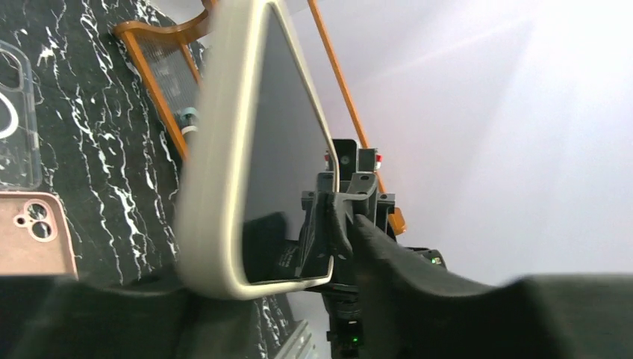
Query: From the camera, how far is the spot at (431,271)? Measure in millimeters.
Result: 82 millimeters
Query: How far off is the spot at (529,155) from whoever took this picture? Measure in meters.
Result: 0.667 meters
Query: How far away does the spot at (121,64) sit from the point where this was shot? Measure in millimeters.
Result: 477 millimeters
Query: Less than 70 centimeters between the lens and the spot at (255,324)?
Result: yes
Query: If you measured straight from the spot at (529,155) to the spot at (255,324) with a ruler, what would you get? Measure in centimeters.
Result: 64.4 centimeters
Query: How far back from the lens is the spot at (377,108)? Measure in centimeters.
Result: 75.8 centimeters
